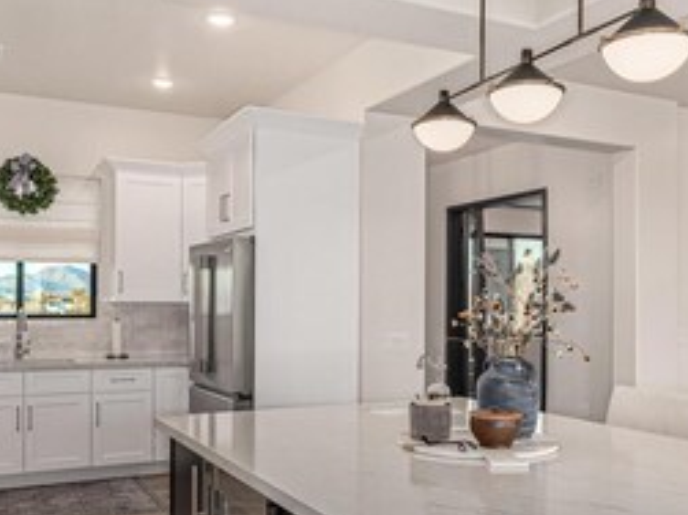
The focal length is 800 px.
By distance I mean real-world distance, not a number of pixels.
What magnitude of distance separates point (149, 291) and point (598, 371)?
3.48m

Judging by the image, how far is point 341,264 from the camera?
15.5 feet

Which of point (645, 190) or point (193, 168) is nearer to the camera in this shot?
point (645, 190)

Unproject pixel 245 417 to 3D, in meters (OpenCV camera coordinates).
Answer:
(-0.36, 0.60, 2.90)

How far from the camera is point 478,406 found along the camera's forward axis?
8.06 feet

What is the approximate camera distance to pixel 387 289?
491cm

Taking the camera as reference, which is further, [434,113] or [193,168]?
[193,168]

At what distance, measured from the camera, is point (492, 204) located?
7.27 m

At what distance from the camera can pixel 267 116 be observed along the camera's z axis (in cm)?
452

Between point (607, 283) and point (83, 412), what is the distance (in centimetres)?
396

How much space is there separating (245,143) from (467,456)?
2896 mm

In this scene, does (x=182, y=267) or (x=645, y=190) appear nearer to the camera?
(x=645, y=190)

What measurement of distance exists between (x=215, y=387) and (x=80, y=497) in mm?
1386

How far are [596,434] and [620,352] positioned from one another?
9.63 feet

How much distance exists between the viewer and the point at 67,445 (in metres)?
5.63

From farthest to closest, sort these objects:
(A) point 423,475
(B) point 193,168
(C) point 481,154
(C) point 481,154 > (B) point 193,168 > (A) point 423,475

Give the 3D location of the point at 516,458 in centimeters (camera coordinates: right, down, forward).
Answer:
(47, 55, 212)

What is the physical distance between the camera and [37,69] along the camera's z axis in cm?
553

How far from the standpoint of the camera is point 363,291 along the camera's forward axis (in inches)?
191

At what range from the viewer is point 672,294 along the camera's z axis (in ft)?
17.6

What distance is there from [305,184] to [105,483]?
8.99 ft

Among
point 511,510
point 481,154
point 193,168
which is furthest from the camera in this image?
point 481,154

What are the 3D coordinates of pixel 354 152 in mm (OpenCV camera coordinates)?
(75, -616, 4809)
